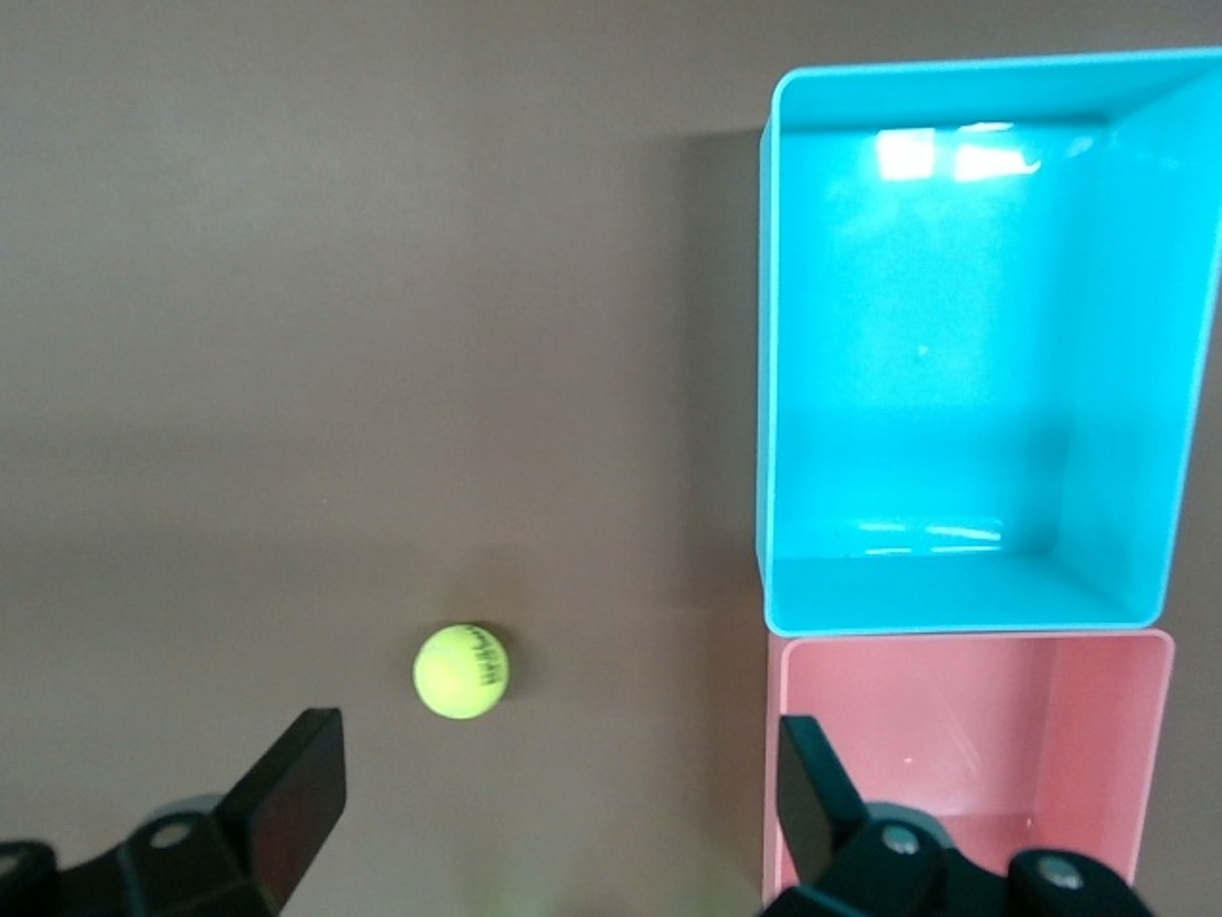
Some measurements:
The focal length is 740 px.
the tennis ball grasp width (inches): 3
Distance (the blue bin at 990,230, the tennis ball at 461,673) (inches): 18
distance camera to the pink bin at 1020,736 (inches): 23
